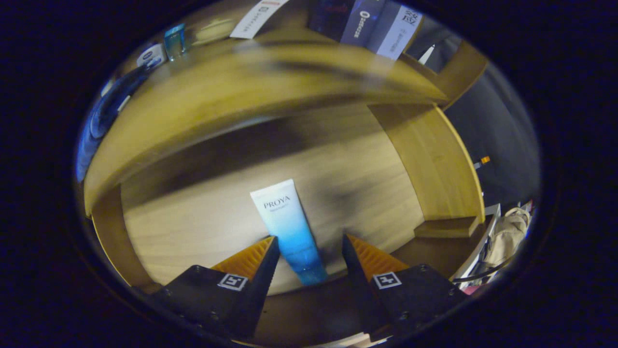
> What depth would a depth sensor at the camera report for the blue-and-white tube at [289, 227]?
a) 156 mm
b) 322 mm
a
> What depth would a depth sensor at the camera report for the spot at [368, 200]?
a) 189 mm
b) 89 mm
c) 42 mm
d) 402 mm
a
> What depth would a depth sensor at the camera report for the drawer at [193, 227]?
a) 147 mm
b) 277 mm
a
> What depth would a depth sensor at the camera report for the spot at [284, 155]?
a) 181 mm
b) 372 mm
c) 88 mm
d) 767 mm
a
> What depth would a depth sensor at the camera report for the spot at [381, 257]?
a) 41 mm
b) 27 mm
c) 64 mm
d) 99 mm
d
> What depth would a depth sensor at the camera report for the spot at [242, 201]?
a) 165 mm
b) 313 mm
a
